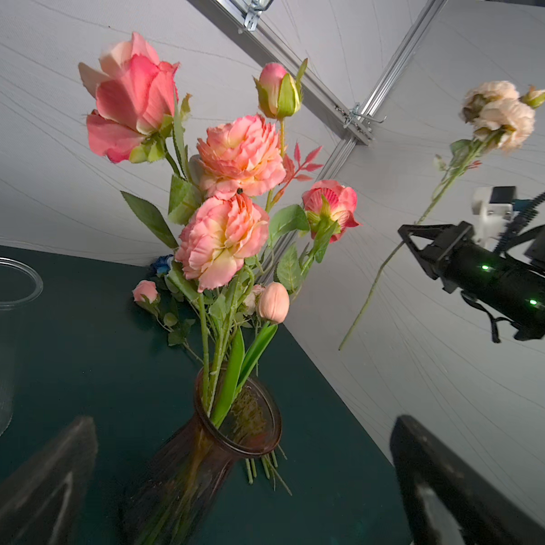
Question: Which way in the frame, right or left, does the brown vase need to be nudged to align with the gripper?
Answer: right

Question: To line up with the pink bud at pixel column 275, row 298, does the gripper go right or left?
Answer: right

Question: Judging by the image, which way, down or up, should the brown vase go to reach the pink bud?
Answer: up

